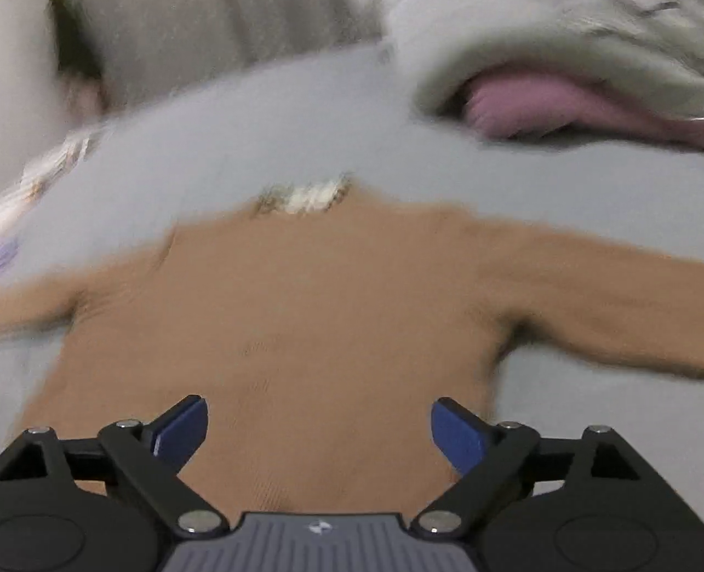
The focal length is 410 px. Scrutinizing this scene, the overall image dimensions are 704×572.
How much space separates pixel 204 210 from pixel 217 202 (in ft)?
0.065

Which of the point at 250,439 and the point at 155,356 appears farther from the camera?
the point at 155,356

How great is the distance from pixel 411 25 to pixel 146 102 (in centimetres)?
237.8

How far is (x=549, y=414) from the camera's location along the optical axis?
0.201 metres

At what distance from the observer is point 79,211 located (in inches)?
25.60

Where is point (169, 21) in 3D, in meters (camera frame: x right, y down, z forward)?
(-1.056, -1.613, 1.900)

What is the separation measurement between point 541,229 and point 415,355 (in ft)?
0.544

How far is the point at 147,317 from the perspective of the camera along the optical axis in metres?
0.330

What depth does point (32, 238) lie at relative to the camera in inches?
24.78

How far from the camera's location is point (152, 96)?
220.3 cm

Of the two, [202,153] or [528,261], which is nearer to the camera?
[528,261]

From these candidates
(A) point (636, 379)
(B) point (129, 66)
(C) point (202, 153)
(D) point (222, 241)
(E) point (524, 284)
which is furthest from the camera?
(B) point (129, 66)

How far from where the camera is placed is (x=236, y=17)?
1915 millimetres

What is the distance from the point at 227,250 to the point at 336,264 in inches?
4.83

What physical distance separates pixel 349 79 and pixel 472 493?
0.988m

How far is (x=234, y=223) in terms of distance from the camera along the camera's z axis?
16.75 inches

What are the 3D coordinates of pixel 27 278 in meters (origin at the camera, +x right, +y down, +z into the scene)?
(-0.506, -0.020, 0.492)

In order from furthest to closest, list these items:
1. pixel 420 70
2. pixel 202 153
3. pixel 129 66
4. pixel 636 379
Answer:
1. pixel 129 66
2. pixel 202 153
3. pixel 420 70
4. pixel 636 379

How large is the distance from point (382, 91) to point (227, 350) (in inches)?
25.81

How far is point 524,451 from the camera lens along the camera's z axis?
80 mm

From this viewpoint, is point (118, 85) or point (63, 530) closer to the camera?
point (63, 530)

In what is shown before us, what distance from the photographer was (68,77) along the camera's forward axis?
1784 mm

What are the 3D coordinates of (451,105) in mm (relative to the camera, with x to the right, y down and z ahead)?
(136, -242, 501)
